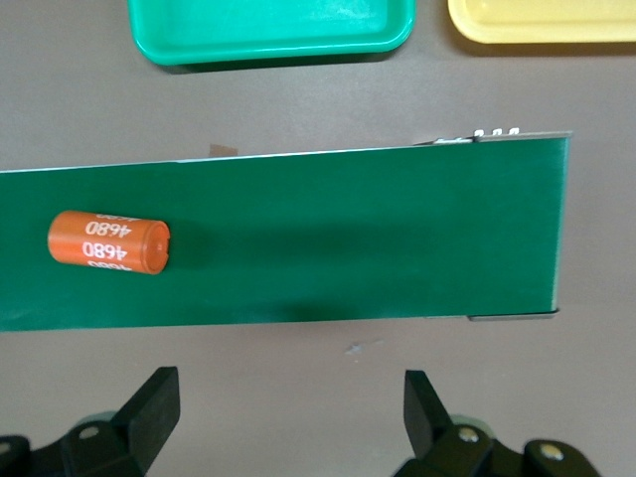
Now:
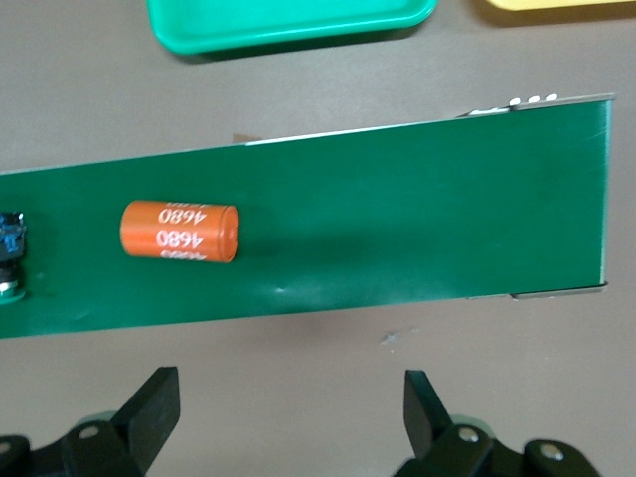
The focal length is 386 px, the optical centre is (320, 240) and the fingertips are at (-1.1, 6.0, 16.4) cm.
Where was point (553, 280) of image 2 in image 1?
[506, 305]
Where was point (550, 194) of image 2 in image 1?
[506, 224]
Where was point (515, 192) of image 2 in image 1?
[473, 220]
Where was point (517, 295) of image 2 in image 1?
[473, 317]
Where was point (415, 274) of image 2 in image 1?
[368, 294]
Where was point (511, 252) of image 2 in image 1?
[467, 277]
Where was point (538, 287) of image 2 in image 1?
[492, 311]
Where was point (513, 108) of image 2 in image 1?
[476, 139]
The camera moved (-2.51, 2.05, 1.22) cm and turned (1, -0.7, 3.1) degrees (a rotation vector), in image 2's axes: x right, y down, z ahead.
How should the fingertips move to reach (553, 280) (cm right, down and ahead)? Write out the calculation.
Same point in image 1: (506, 305)
Lens distortion: small
With the camera's turn undone = (506, 305) rotated by (-1, 0.7, -3.1) degrees = (516, 302)
Parallax in x = 516 - 553 = -37 px
Pixels from centre = 516 - 320 = 196 px
Depth = (focal length * move right - pixels from centre * move ahead) / parallax = (386 * (-2.51) - 196 * 1.22) / (-37) = (-968.86 - 239.12) / (-37) = -1207.98 / (-37) = 32.6 cm
Right of the camera: about 19.8 cm
Down from the camera: about 3.5 cm
From the fingertips = (right, down, depth) - fingertips = (19.8, 3.5, 32.6) - (-1.1, 6.0, 16.4) = (20.9, -2.5, 16.2) cm
Between the fingers? no
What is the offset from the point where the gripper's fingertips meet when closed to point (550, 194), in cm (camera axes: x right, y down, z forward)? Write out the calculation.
Same point in image 1: (506, 224)
Lens distortion: small
With the camera's turn undone = (506, 224) rotated by (-1, 0.7, -3.1) degrees = (511, 220)
Parallax in x = 511 - 550 = -39 px
Pixels from centre = 511 - 320 = 191 px
Depth = (focal length * move right - pixels from centre * move ahead) / parallax = (386 * (-2.51) - 191 * 1.22) / (-39) = (-968.86 - 233.02) / (-39) = -1201.88 / (-39) = 30.8 cm
Right of the camera: about 18.5 cm
Down from the camera: about -3.7 cm
From the fingertips = (right, down, depth) - fingertips = (18.5, -3.7, 30.8) - (-1.1, 6.0, 16.4) = (19.6, -9.7, 14.4) cm
Between the fingers? no
